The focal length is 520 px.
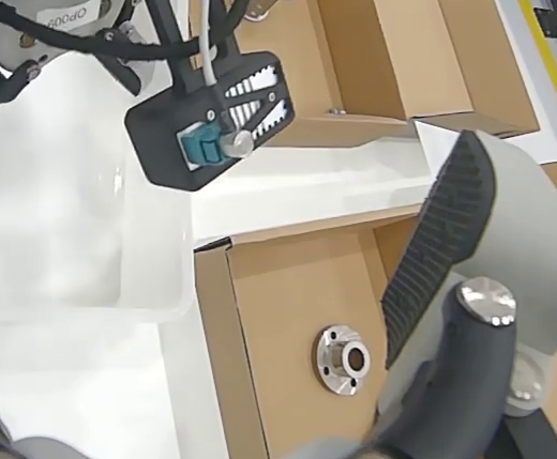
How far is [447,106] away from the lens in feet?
2.033

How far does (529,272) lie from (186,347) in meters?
0.338

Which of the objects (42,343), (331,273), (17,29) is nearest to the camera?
(17,29)

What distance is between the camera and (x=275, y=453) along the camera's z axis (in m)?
0.425

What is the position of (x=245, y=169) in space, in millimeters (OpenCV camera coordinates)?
(-31, -50, 465)

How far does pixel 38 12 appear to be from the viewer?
189 mm

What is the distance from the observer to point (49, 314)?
1.131ft

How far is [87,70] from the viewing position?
385 mm

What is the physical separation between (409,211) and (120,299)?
254 millimetres

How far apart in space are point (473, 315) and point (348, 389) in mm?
404

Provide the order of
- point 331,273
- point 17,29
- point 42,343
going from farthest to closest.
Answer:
1. point 331,273
2. point 42,343
3. point 17,29

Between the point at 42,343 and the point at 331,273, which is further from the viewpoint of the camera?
the point at 331,273

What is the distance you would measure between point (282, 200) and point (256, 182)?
1.20 inches

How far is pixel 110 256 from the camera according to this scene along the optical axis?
0.380 metres

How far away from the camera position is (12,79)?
235 mm

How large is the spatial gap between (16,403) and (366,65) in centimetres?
41.3

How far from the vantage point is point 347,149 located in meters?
0.541

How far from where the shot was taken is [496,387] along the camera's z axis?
7.8cm

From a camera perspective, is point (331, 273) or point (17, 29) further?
point (331, 273)

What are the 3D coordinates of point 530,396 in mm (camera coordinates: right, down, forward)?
(37, 24, 87)

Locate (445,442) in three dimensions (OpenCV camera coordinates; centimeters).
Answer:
(1.9, 2.5, 7.1)

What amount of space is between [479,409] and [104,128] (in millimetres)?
366

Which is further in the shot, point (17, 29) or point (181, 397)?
point (181, 397)
